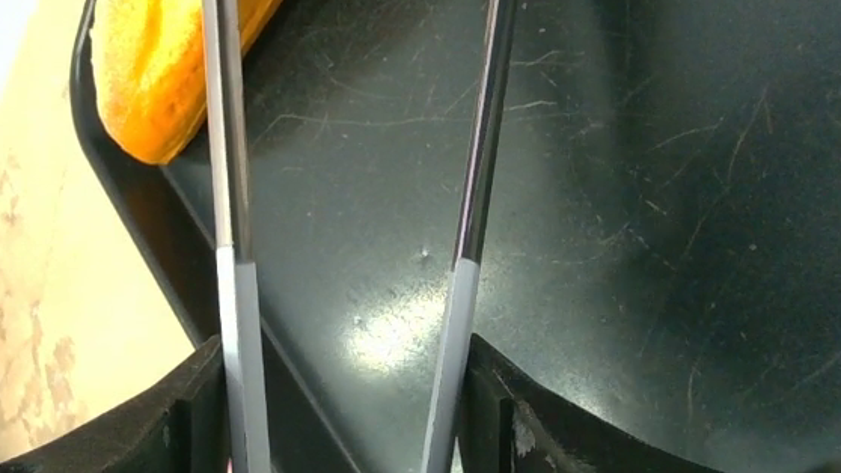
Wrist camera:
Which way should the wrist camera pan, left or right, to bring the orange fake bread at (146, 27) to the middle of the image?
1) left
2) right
1)
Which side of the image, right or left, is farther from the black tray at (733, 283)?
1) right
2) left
2)
